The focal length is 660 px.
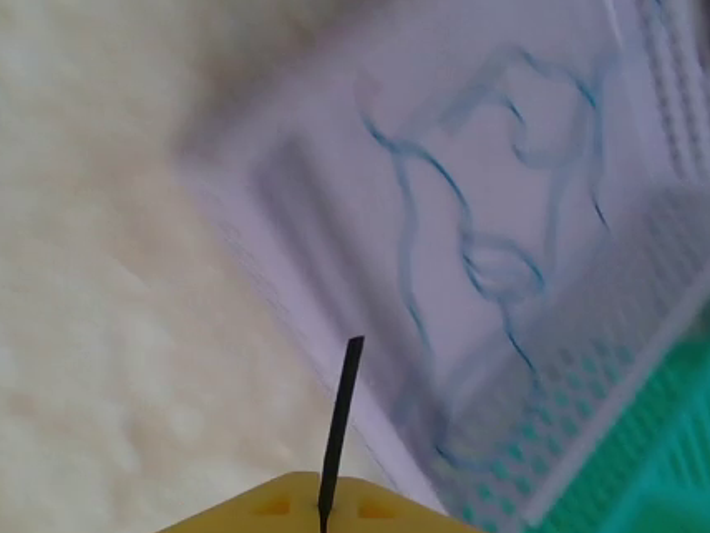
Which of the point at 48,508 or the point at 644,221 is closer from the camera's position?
the point at 48,508

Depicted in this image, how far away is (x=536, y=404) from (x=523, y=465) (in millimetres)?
43

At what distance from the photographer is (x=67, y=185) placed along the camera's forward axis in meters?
0.25

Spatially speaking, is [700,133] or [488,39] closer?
[488,39]

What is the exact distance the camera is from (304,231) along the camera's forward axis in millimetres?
319

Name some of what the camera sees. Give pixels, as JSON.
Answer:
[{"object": "thin blue cable", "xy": [465, 201]}, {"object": "lavender perforated plastic basket", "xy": [282, 241]}]

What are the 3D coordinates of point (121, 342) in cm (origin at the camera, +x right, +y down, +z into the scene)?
(-10.0, 3.3, 27.5)

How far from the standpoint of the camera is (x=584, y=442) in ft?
1.18

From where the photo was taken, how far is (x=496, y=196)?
0.40m

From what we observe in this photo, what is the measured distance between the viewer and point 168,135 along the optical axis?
0.27 meters

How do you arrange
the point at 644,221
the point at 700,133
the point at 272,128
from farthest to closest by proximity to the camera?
1. the point at 644,221
2. the point at 700,133
3. the point at 272,128

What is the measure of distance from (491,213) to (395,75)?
109mm

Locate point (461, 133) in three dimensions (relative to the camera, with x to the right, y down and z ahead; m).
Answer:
(0.060, -0.075, 0.371)

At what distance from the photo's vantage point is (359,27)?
319mm

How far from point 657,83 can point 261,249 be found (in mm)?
346

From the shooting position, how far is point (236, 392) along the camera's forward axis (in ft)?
1.03

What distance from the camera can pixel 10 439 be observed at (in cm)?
25.2

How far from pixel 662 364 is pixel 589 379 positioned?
0.162ft
